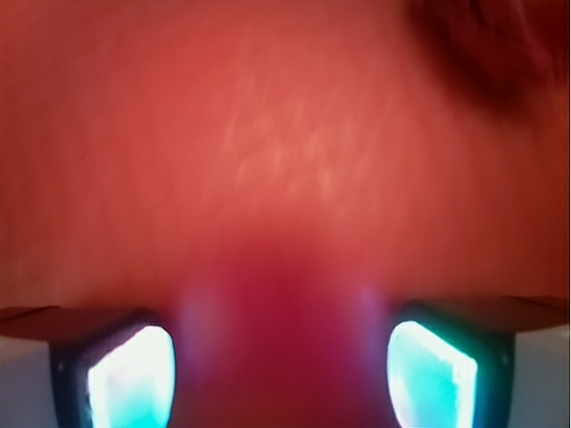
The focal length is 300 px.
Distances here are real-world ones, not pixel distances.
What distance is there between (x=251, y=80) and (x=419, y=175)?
0.055 metres

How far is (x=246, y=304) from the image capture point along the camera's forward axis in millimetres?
83

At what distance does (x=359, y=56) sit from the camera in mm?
82

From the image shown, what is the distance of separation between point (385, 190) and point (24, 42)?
0.123 m

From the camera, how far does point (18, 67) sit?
0.085 m

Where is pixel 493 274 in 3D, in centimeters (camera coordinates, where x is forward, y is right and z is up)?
(8.0, 6.4, -1.6)

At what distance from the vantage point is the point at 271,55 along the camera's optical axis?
8.3cm

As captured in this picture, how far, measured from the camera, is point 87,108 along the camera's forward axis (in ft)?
0.276

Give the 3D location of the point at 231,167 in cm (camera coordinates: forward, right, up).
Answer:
(8.3, -1.1, 1.4)

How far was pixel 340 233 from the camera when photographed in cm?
8.2

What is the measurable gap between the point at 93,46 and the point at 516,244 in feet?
0.456

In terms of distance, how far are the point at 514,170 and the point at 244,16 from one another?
0.091 m

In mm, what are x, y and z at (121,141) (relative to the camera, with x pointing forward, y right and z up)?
(84, -43, 22)

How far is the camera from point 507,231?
0.263 feet

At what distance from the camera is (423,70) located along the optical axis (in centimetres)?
8.1

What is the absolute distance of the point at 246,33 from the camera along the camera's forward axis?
0.272 feet

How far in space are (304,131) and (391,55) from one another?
3.4 cm

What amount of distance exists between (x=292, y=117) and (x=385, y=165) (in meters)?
0.030
